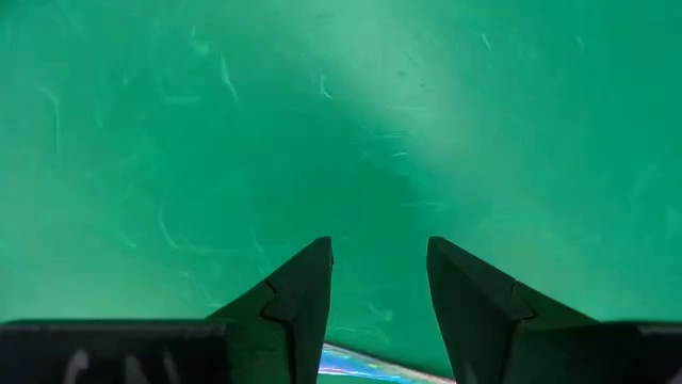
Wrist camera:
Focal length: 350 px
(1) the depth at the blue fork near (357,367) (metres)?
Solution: 0.169 m
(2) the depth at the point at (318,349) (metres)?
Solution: 0.086 m
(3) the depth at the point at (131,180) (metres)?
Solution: 0.161 m
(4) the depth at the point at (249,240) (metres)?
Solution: 0.162 m
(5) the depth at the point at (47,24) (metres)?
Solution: 0.151 m
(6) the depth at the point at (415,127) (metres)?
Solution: 0.151 m
